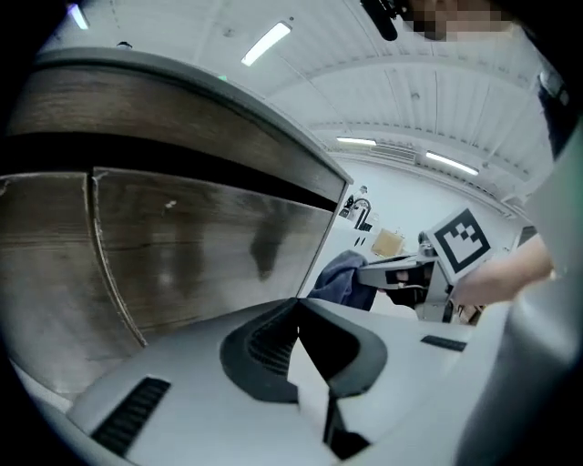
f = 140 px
(1) Is pixel (313, 119) nearer to the camera than the cloth at (339, 278), or the other way round?
Solution: cloth at (339, 278)
(2) How far are the cloth at (339, 278) and the doors at (181, 258) from each other (centimeters)? Digits only.
Solution: 21
(3) Please tell me the depth of the doors at (181, 258) as seen from the camera. Use centimeters. Digits only.
Solution: 13
